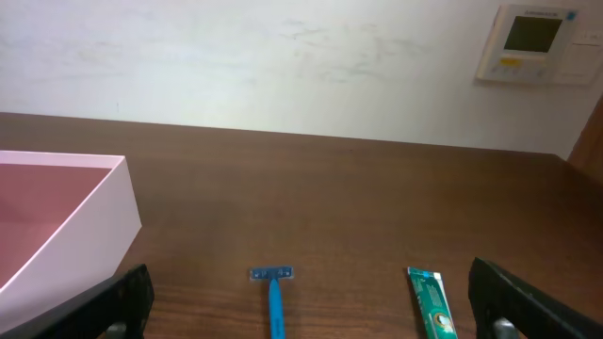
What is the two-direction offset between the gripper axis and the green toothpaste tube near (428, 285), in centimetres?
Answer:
It's 12.7 centimetres to the right and 15.8 centimetres down.
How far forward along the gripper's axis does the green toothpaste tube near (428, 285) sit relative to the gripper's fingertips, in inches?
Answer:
6.1 inches.
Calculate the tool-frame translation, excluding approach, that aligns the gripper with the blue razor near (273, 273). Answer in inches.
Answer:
To center the blue razor near (273, 273) on the tool axis, the gripper moves 1.0 inches to the left and 5.8 inches down.
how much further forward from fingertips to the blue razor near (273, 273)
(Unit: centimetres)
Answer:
15.9 centimetres forward.
